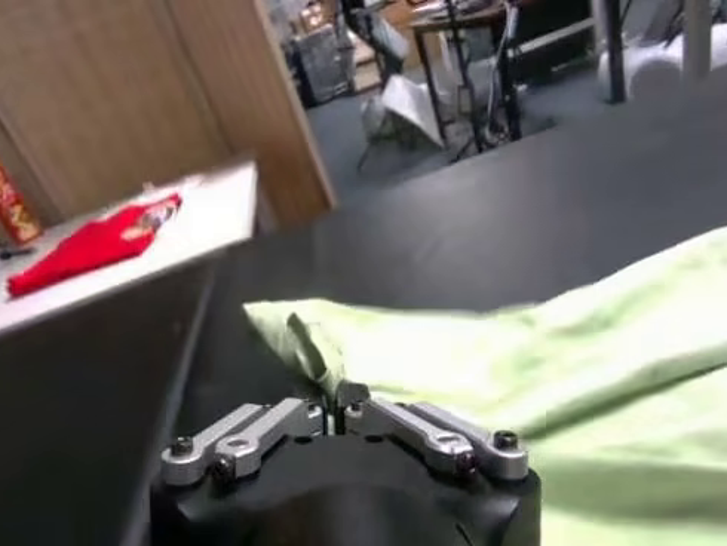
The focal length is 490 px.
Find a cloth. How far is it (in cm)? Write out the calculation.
Position in the image: (112, 239)
Edges: (7, 285), (176, 211)
Size in the image = √((176 - 7)² + (285 - 211)²) = 184 px
Actual size ≈ 29.4 cm
Depth = focal length · actual size / size in the image = 490 · 29.4 / 184 = 78.3 cm
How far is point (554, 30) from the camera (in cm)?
354.7
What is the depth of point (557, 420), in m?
0.249
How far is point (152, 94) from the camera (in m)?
1.285
